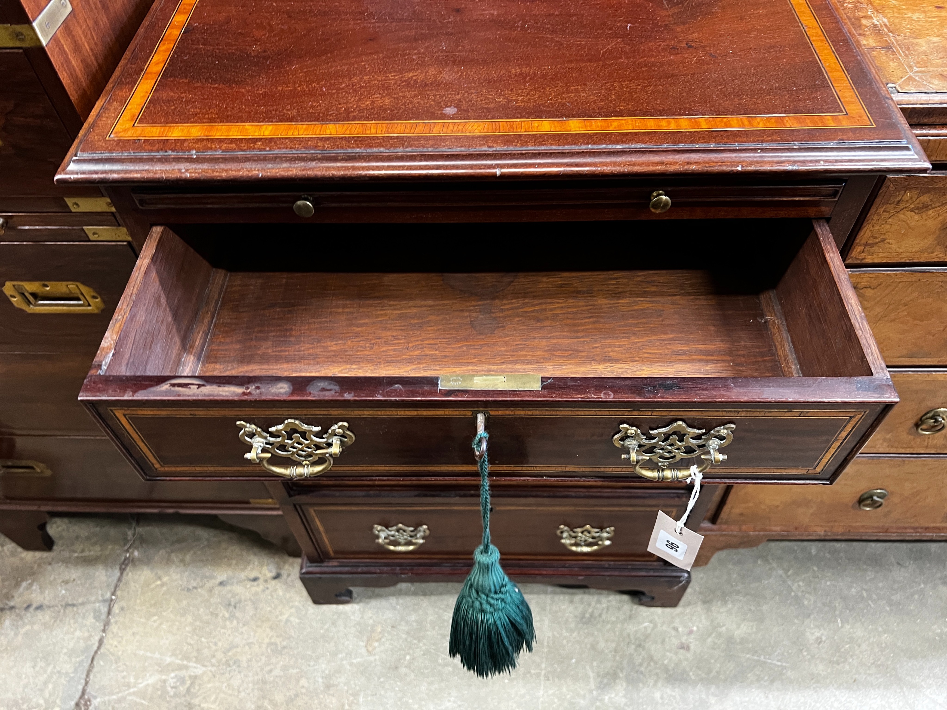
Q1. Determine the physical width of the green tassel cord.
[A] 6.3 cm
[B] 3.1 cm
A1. A

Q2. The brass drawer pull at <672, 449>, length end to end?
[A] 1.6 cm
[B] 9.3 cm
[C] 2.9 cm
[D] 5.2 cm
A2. B

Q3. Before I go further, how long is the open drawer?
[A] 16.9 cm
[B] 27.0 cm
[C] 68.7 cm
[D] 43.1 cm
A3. C

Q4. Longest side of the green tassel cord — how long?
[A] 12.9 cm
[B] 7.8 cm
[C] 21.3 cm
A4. C

